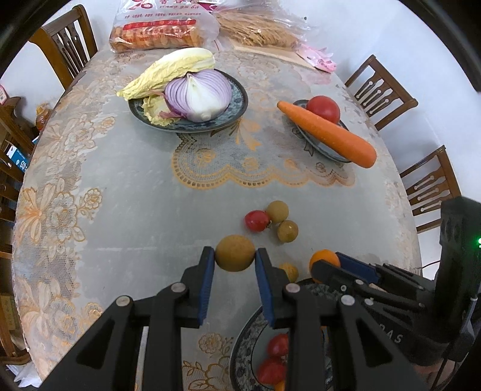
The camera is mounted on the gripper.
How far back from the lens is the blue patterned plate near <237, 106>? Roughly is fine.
10 inches or so.
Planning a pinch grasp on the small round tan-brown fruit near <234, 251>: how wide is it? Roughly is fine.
It measures about 1 inch.
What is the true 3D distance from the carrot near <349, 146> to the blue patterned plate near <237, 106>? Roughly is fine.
Close to 7 inches.
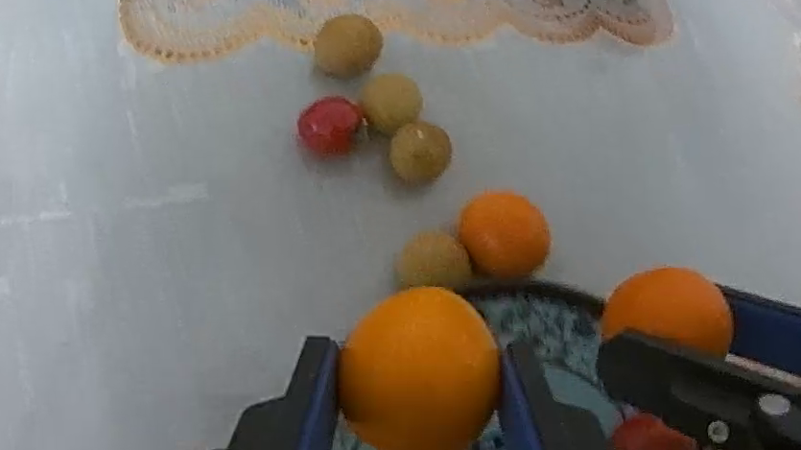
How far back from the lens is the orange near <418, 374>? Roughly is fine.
4 inches or so.
